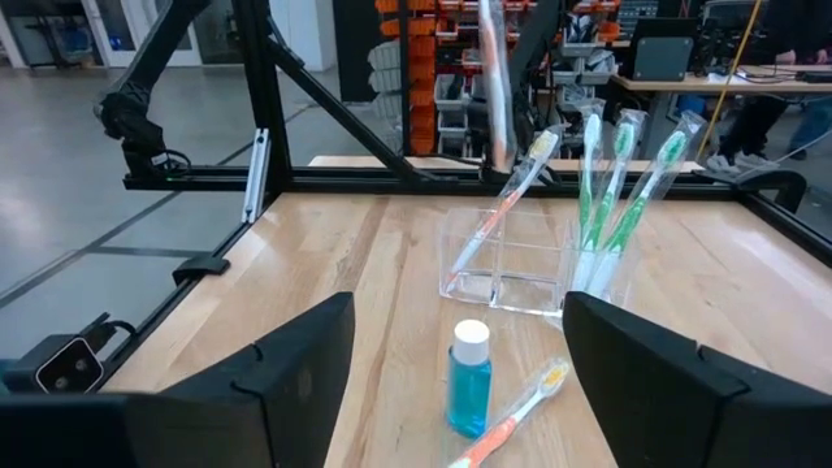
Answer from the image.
gripper tip distance to the toothbrush at <498, 434>:
22.3 cm
